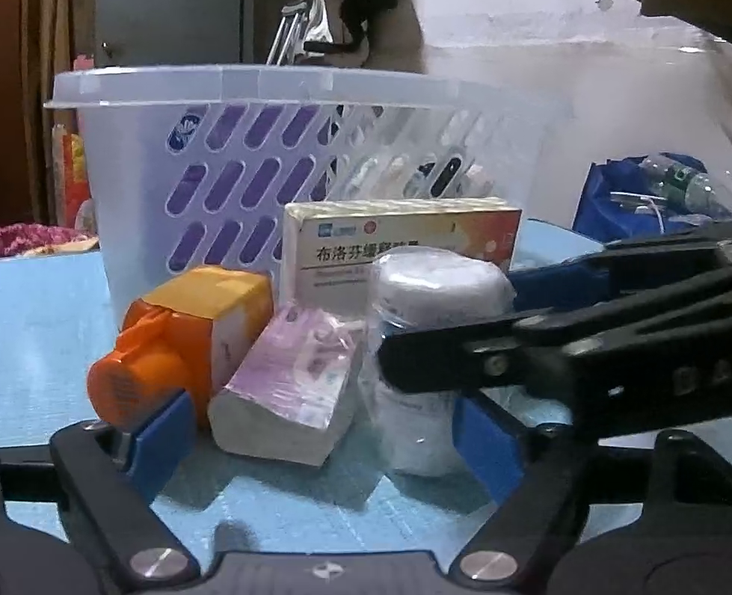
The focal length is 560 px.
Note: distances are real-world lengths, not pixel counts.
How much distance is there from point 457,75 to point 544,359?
4.099 feet

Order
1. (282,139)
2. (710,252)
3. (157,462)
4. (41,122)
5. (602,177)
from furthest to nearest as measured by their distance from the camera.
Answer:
(41,122) → (602,177) → (282,139) → (710,252) → (157,462)

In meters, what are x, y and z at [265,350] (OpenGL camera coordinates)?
(-0.035, -0.019, -0.197)

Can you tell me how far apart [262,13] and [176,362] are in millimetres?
2710

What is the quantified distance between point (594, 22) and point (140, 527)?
1.06 meters

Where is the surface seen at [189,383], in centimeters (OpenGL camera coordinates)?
(-6.0, -3.0, -18.5)

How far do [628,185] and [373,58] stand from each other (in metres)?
0.97

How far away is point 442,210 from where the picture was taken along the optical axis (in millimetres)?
267

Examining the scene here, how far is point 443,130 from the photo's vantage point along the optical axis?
0.27 metres

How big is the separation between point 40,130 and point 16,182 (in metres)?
0.30

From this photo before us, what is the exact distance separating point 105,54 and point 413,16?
165.6 centimetres

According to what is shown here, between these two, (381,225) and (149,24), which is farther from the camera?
(149,24)

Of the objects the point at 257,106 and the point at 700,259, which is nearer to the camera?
the point at 700,259

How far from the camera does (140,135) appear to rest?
210 millimetres

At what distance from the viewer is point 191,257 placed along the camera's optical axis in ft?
0.80

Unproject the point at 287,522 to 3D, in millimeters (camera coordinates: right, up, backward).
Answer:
(-23, -69, -161)

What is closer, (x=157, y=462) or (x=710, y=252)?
(x=157, y=462)

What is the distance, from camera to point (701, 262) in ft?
0.57

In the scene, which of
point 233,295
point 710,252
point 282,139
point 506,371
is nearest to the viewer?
point 506,371

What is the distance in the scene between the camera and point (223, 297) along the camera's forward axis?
201mm

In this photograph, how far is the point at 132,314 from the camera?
0.19 m

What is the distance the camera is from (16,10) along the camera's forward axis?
171.8 cm

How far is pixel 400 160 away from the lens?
270 mm
